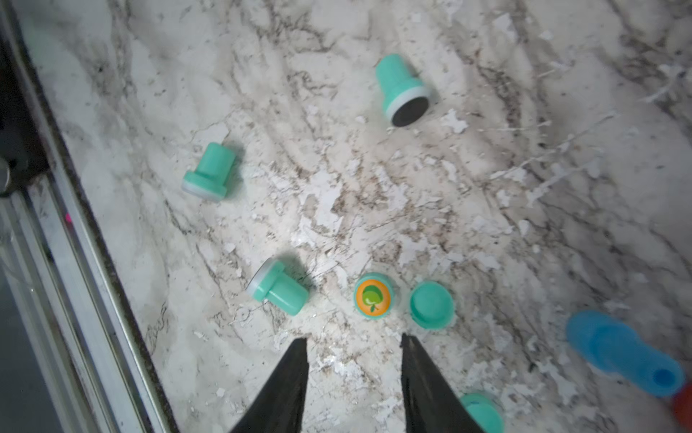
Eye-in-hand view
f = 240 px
Verify: width of the round teal cap @ (x=431, y=298) > 10 millimeters?

yes

Measure the width of the small teal plastic cylinder @ (x=287, y=293) from the image.

22 millimeters

Depth reading at the small teal plastic cylinder @ (x=287, y=293)?

152 millimeters

Along the viewing direction, how far away is the round teal cap @ (x=431, y=298)?

151 millimeters

